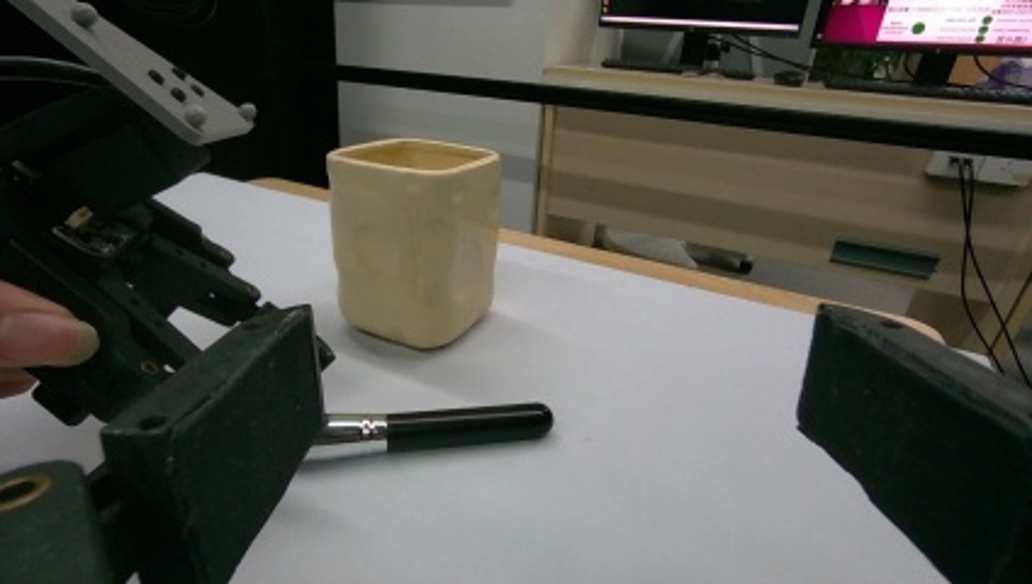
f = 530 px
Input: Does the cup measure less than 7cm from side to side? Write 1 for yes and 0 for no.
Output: 0
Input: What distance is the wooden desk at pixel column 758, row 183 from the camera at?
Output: It's 132.8cm away.
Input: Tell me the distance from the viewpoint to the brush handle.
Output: Somewhere near 24.4cm.
